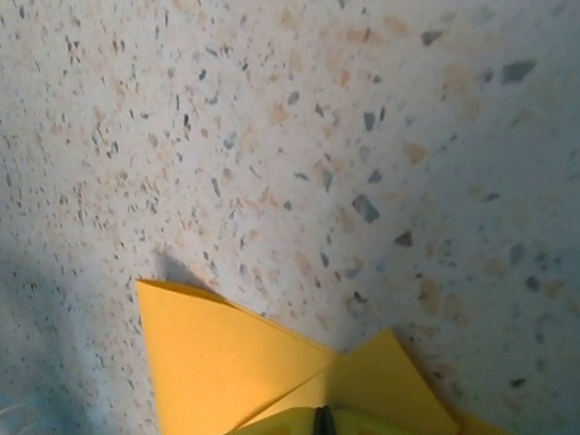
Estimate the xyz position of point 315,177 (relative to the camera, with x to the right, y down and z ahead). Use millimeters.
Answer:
(4, -6, 83)

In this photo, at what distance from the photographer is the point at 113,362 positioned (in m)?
0.157

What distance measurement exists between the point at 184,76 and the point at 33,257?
0.116 metres

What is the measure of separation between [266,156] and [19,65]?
106mm

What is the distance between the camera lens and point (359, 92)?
0.242 ft

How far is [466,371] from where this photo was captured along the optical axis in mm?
71

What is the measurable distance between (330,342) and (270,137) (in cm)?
3.6

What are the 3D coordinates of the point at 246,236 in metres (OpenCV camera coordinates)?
(-0.008, 0.004, 0.099)

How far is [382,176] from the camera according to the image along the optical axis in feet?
0.242

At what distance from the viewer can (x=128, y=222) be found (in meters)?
0.131

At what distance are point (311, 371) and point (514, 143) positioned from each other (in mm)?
54

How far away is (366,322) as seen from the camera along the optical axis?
0.269 feet

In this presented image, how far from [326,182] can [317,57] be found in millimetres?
19

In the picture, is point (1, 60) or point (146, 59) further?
point (1, 60)

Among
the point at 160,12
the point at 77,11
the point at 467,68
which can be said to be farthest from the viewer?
the point at 77,11

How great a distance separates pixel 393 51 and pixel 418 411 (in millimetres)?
52

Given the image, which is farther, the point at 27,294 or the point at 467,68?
the point at 27,294

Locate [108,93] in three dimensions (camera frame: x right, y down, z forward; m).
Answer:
(-0.042, -0.028, 0.124)

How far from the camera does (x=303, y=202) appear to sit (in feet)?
0.282

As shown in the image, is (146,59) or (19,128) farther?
(19,128)

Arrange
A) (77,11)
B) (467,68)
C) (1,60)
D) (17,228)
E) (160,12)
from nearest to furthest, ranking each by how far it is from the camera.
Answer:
(467,68) → (160,12) → (77,11) → (1,60) → (17,228)

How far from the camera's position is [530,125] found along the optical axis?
5.8cm

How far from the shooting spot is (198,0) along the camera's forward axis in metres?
0.094
